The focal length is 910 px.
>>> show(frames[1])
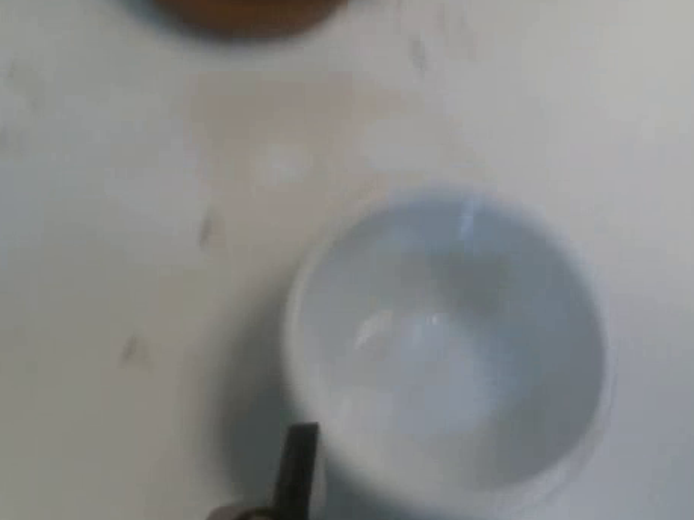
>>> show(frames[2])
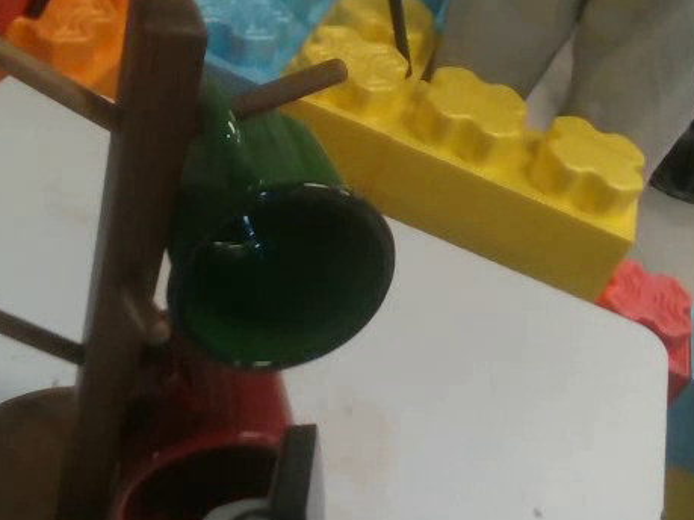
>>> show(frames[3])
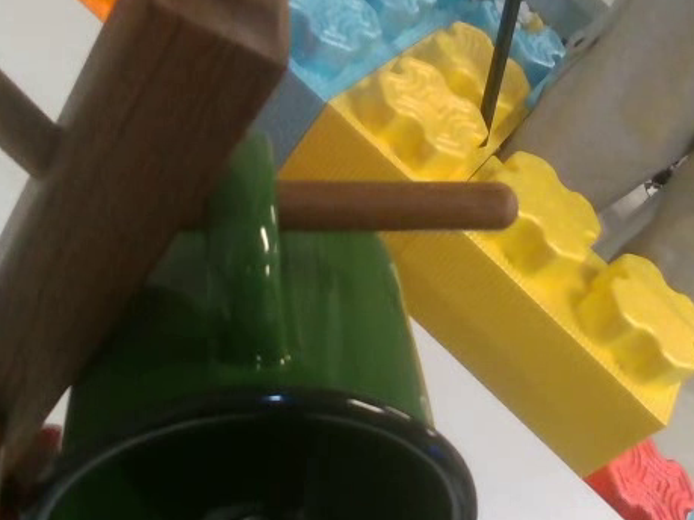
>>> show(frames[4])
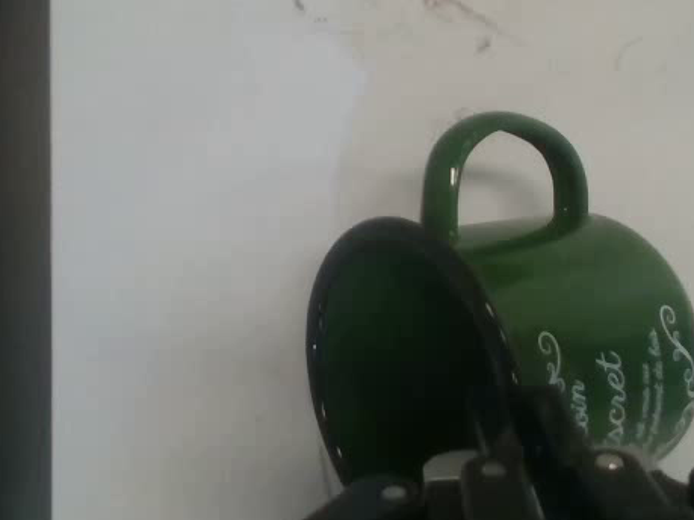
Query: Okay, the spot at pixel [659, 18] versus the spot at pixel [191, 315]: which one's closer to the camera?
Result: The spot at pixel [659, 18] is the nearer one.
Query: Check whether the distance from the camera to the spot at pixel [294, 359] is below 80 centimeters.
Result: yes
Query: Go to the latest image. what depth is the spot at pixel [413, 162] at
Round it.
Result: Looks like 31 centimeters.
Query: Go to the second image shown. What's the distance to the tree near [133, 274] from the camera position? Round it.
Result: That's 36 centimeters.
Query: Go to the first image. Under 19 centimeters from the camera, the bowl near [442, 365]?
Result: no
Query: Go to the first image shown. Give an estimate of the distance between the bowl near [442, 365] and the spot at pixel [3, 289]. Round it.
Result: About 21 centimeters, straight-line.
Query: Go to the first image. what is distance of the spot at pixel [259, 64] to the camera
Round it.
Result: It's roughly 52 centimeters from the lens.
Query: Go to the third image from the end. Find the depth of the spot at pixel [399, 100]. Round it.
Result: That's 108 centimeters.
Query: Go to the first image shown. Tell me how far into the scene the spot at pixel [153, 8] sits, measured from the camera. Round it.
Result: Around 52 centimeters.
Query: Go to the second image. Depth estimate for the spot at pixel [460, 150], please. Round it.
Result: 104 centimeters.
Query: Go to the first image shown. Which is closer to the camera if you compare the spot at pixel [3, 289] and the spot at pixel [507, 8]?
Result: The spot at pixel [3, 289] is the nearer one.
